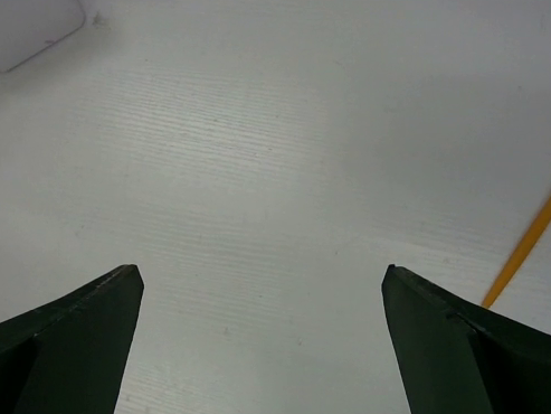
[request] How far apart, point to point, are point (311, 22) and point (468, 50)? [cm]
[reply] 11.5 centimeters
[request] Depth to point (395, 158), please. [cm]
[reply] 31.6 centimeters
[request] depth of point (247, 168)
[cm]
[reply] 33.1 centimeters
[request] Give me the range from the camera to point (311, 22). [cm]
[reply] 33.6 centimeters
